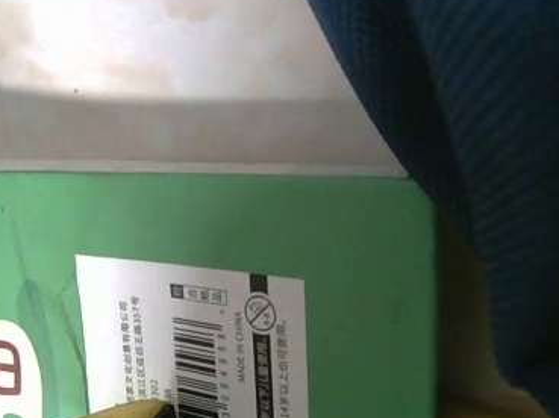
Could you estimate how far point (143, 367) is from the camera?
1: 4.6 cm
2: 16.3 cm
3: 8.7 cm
3

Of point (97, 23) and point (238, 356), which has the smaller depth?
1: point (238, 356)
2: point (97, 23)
1

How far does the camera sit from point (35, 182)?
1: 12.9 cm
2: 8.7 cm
2

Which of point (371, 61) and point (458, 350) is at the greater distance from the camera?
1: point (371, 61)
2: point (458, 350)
2

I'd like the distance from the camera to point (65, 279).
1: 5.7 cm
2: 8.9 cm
2

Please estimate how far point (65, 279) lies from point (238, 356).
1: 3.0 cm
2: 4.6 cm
1

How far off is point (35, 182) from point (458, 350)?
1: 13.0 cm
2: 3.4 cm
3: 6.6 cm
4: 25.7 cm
3

